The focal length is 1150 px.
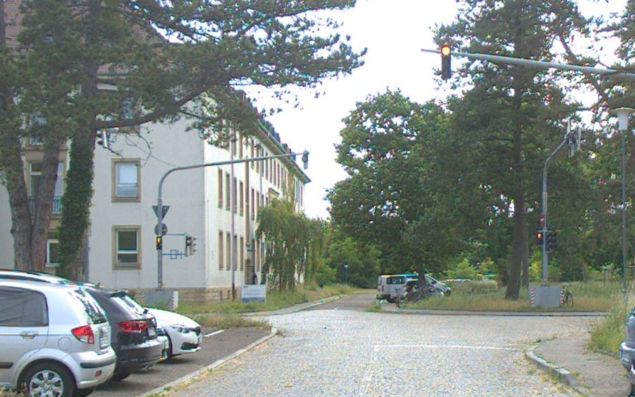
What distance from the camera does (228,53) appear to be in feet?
103

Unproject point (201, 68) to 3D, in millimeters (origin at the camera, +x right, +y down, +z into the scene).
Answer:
(-3035, -3269, 31665)

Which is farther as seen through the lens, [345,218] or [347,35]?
[345,218]

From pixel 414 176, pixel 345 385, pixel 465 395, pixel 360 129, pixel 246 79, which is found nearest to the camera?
pixel 465 395

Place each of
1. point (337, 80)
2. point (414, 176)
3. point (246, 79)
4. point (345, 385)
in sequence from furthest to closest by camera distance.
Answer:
point (414, 176)
point (337, 80)
point (246, 79)
point (345, 385)

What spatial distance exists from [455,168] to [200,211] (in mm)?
14467

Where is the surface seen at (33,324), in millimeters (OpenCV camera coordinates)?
(-3377, 1458, 14299)

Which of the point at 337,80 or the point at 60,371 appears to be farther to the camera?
the point at 337,80

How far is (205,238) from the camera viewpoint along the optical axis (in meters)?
63.6

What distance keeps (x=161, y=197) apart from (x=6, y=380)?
133 ft

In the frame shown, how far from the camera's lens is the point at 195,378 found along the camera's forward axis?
65.3 ft

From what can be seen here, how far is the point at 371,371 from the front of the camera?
19712mm

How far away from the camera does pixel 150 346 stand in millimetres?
17052

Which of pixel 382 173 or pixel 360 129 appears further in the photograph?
pixel 360 129

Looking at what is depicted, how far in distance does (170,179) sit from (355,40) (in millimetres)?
31506

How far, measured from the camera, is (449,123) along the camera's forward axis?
194 ft

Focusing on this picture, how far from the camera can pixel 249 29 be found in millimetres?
35876

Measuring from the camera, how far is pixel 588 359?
20.4 meters

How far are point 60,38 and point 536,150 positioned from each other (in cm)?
2944

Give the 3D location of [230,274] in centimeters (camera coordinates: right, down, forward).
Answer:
(-533, 447, 7224)

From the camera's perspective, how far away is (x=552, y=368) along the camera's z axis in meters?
18.6

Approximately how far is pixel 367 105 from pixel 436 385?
2259 inches

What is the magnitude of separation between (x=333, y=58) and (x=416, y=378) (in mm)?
17106
